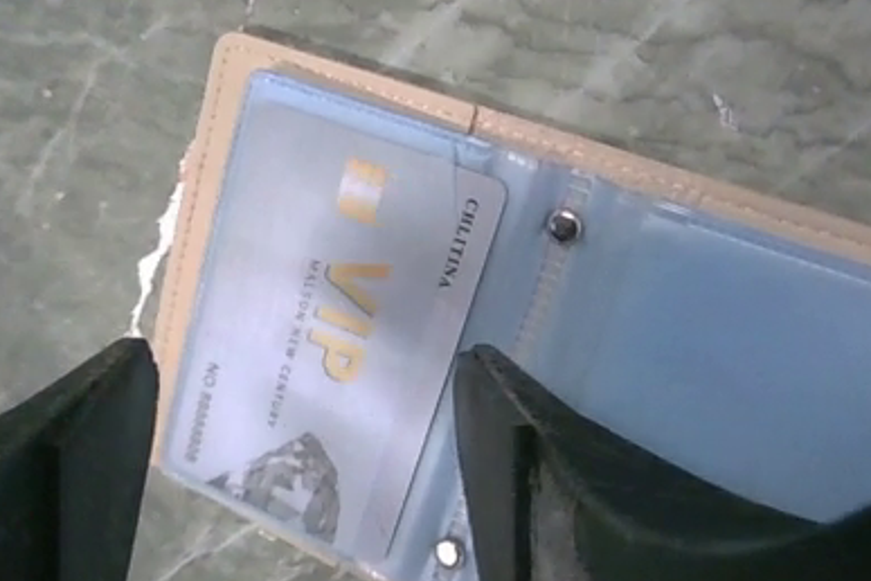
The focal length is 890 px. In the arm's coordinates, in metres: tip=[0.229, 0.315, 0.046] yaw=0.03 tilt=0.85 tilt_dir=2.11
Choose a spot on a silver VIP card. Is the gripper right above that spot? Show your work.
Silver VIP card: at (334, 338)
Going straight down, the gripper lands at: (390, 318)
Offset right in the image ≈ -0.012 m
Offset up in the image ≈ -0.006 m
Image right, in the arm's axes = (cos(yaw), sin(yaw)) = (cos(0.03), sin(0.03)) = (1.000, 0.030)
Image up, in the arm's axes = (-sin(yaw), cos(yaw)) = (-0.030, 1.000)
Move = offset right × image right + offset up × image up = -0.012 × (1.000, 0.030) + (-0.006) × (-0.030, 1.000) = (-0.012, -0.006) m
Target = tip + move = (0.229, 0.315) + (-0.012, -0.006) = (0.217, 0.309) m
Distance to move = √((-0.012)² + (-0.006)²) = 0.013 m
Lined up (within 0.02 m)? 0.013 < 0.02, so yes
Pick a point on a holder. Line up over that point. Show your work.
Holder: at (728, 352)
Going straight down, the gripper lands at: (390, 318)
Offset right in the image ≈ 0.061 m
Offset up in the image ≈ 0.001 m
Image right, in the arm's axes = (cos(yaw), sin(yaw)) = (cos(0.03), sin(0.03)) = (1.000, 0.030)
Image up, in the arm's axes = (-sin(yaw), cos(yaw)) = (-0.030, 1.000)
Move = offset right × image right + offset up × image up = 0.061 × (1.000, 0.030) + 0.001 × (-0.030, 1.000) = (0.061, 0.003) m
Target = tip + move = (0.229, 0.315) + (0.061, 0.003) = (0.290, 0.318) m
Distance to move = √(0.061² + 0.003²) = 0.061 m
Lined up already (within 0.02 m)? 0.061 ≥ 0.02, so no
